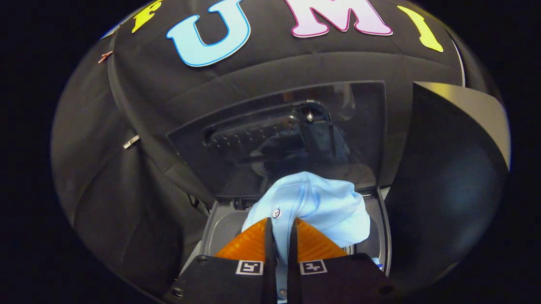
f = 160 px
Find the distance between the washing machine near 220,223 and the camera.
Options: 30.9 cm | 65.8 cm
30.9 cm
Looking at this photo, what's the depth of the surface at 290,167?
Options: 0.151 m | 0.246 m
0.246 m
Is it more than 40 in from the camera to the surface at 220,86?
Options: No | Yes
No
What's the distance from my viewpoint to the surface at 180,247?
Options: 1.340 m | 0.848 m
0.848 m
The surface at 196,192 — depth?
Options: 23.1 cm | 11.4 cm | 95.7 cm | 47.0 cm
95.7 cm
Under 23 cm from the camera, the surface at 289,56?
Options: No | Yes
No
